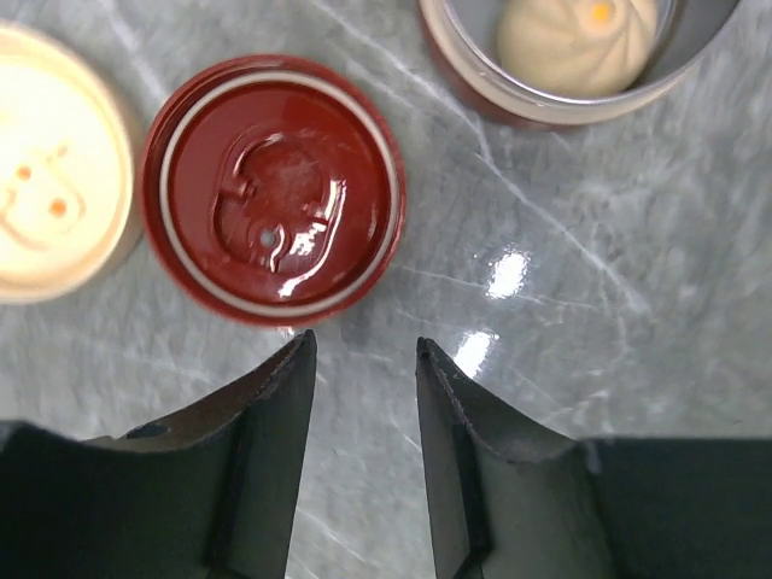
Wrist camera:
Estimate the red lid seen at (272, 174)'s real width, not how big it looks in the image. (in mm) 116
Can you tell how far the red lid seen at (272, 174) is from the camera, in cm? 21.5
